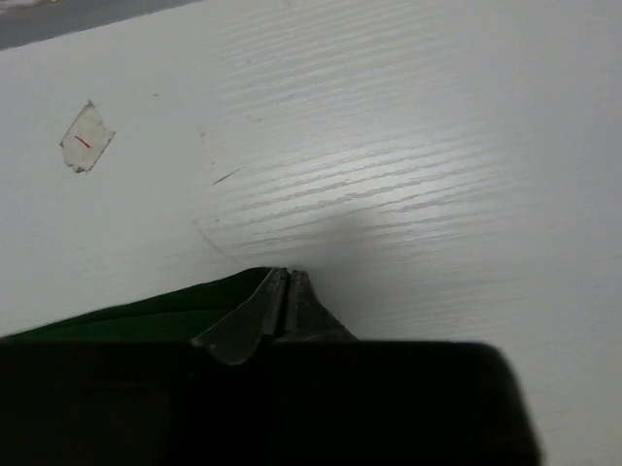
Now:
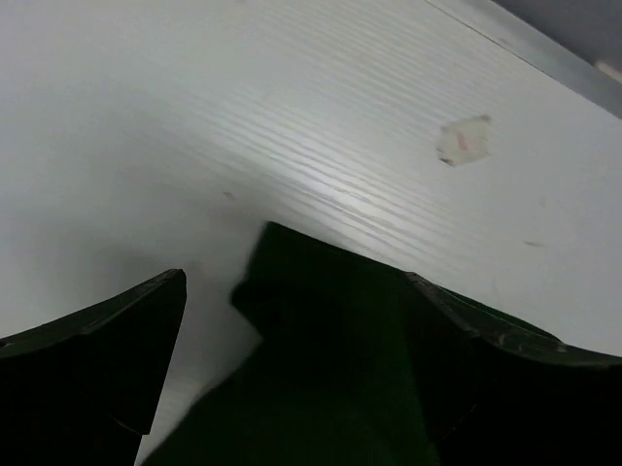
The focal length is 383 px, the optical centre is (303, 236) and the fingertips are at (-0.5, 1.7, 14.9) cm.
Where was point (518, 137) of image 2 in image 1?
[131, 95]
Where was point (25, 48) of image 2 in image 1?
out of view
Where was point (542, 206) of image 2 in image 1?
[203, 136]
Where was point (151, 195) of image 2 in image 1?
out of view
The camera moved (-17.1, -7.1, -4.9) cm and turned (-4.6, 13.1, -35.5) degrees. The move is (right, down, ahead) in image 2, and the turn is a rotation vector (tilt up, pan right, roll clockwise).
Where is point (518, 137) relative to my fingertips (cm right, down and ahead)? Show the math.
Same point in image 1: (131, 95)
Lens distortion: small
With the camera's turn undone = (131, 95) rotated by (4.6, -13.1, 35.5) degrees = (158, -73)
Parallax in x = 158 − 518 = -360 px
Pixels from centre = 158 − 303 = -145 px
Depth = (focal length × move right − pixels from centre × move ahead) ÷ parallax = (383 × (-17.1) − (-145) × (-4.9)) ÷ (-360) = (-6549.3 − 710.5) ÷ (-360) = -7259.8 ÷ (-360) = 20.2 cm
Right of the camera ≈ 11.5 cm
Down from the camera ≈ -5.3 cm
From the fingertips = (right, down, depth) − fingertips = (11.5, -5.3, 20.2) − (-0.5, 1.7, 14.9) = (12.0, -7.0, 5.3) cm
Between the fingers? no
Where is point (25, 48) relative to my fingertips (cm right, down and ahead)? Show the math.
Same point in image 1: out of view, so can't triangulate
Estimated depth ≈ 17.1 cm
Right of the camera ≈ -12.6 cm
Down from the camera ≈ -8.6 cm
From the fingertips = (right, down, depth) − fingertips = (-12.6, -8.6, 17.1) − (-0.5, 1.7, 14.9) = (-12.1, -10.3, 2.2) cm
Between the fingers? no
